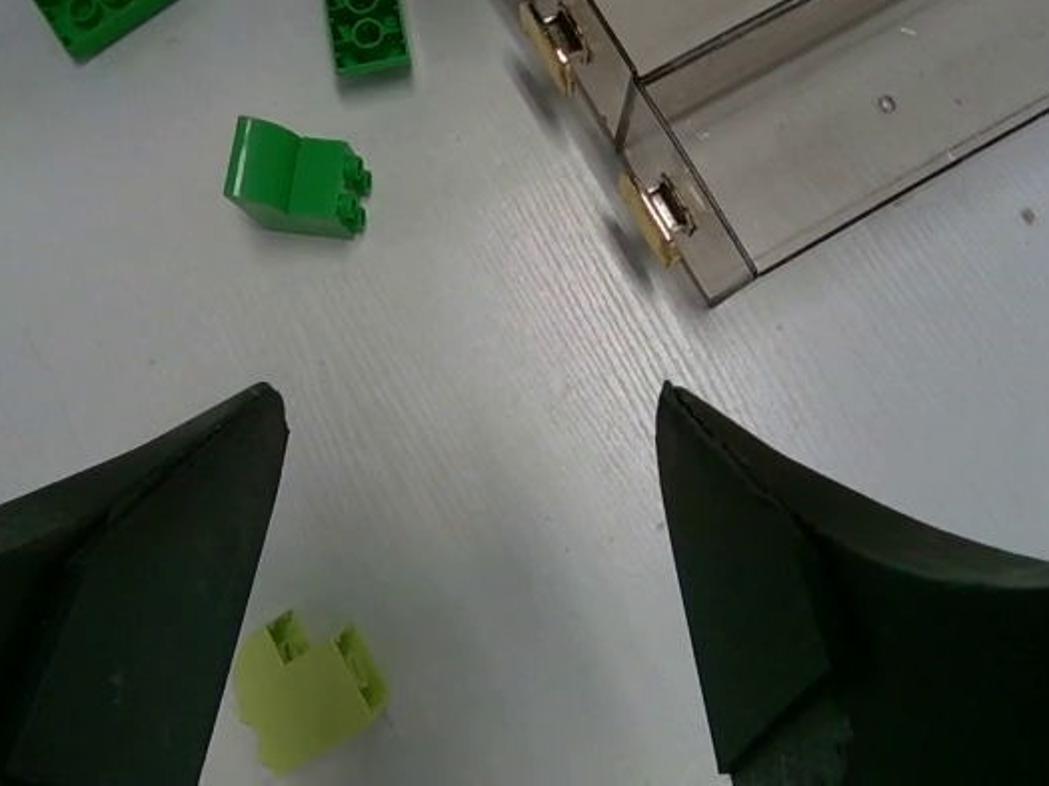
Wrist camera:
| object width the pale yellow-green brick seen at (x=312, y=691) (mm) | 52 |
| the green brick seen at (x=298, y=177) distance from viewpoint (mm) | 303 |
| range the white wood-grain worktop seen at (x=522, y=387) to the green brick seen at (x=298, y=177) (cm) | 12 |
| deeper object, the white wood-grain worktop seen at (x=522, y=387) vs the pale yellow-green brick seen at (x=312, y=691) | white wood-grain worktop |
